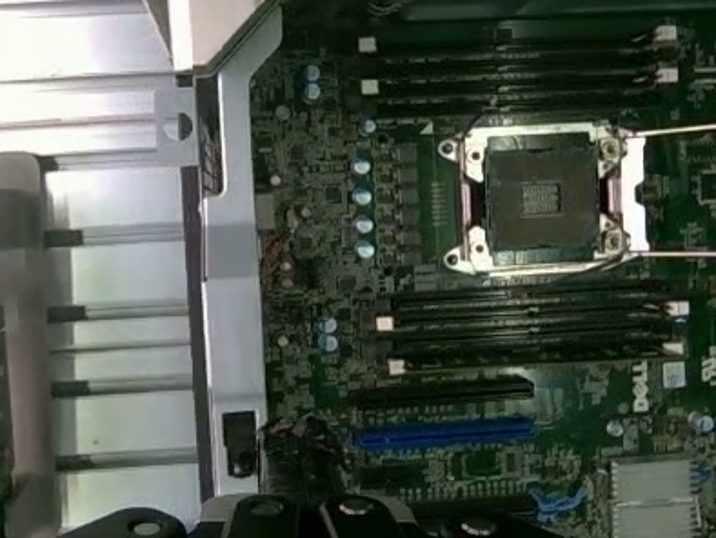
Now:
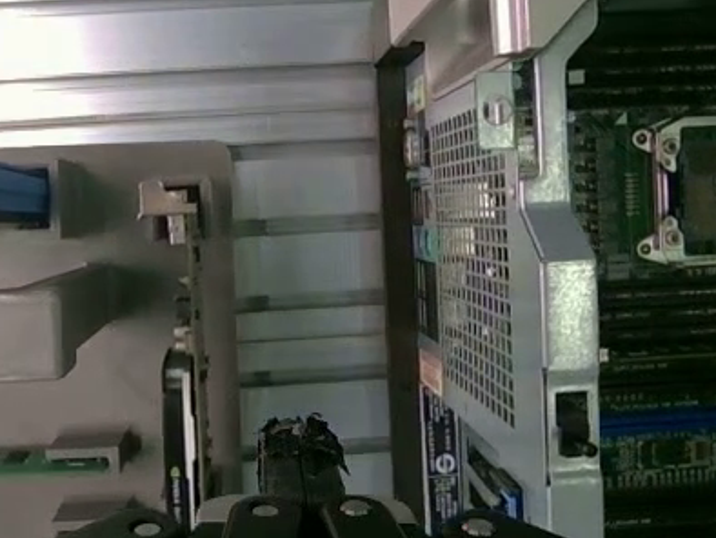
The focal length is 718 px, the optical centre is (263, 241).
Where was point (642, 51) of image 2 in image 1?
[446, 60]
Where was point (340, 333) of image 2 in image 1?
[153, 343]
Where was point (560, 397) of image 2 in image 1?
[227, 417]
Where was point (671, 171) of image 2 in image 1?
[476, 181]
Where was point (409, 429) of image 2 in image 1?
hidden
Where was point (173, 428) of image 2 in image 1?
out of view
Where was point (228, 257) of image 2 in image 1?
[40, 267]
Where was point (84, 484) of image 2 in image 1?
out of view
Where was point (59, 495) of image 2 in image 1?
out of view
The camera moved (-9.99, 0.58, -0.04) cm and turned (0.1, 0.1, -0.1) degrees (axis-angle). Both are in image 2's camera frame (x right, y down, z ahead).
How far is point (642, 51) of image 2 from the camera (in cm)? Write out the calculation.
Same point in image 1: (446, 60)
Lens distortion: small
Corrected for the turn = (446, 60) rotated by (-0.1, -0.1, 0.1) degrees = (445, 62)
Parallax in x = 445 - 642 = -197 px
Pixels from centre = 445 - 263 = 182 px
Depth = (focal length * move right - pixels from centre * move ahead) / parallax = (718 * (-9.99) - 182 * (-0.04)) / (-197) = (-7172.82 - (-7.28)) / (-197) = -7165.54 / (-197) = 36.4 cm
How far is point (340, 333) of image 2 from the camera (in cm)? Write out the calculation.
Same point in image 1: (153, 343)
Lens distortion: small
Corrected for the turn = (153, 343) rotated by (-0.1, -0.1, 0.1) degrees = (152, 344)
Parallax in x = 152 - 340 = -188 px
Pixels from centre = 152 - 263 = -111 px
Depth = (focal length * move right - pixels from centre * move ahead) / parallax = (718 * (-9.99) - (-111) * (-0.04)) / (-188) = (-7172.82 - 4.44) / (-188) = -7177.26 / (-188) = 38.2 cm
